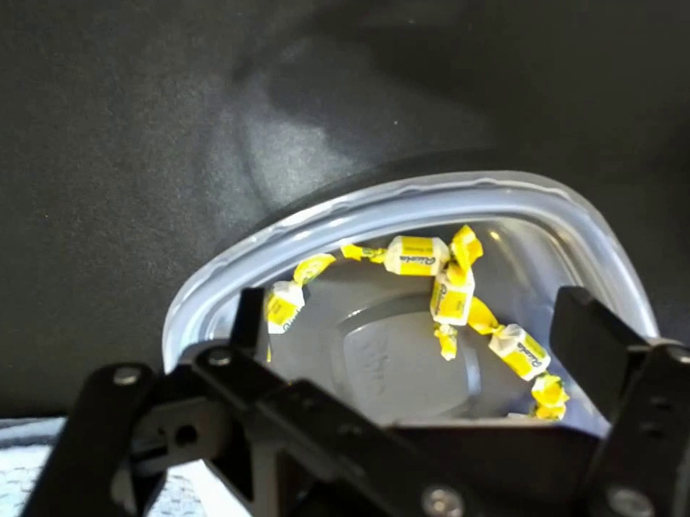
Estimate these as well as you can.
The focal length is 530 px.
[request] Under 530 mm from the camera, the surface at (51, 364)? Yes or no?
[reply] Yes.
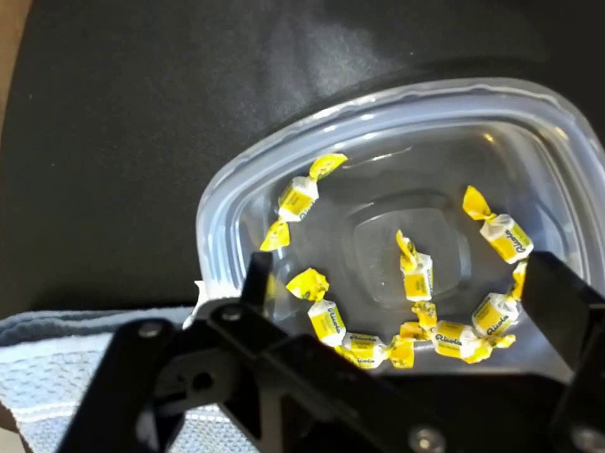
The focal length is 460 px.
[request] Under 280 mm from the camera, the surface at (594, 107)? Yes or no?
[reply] Yes.
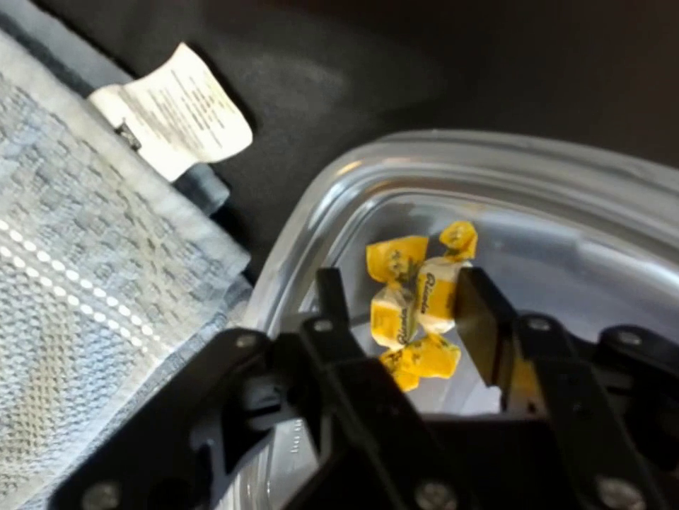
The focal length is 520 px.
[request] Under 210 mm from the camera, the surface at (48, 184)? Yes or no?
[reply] Yes.
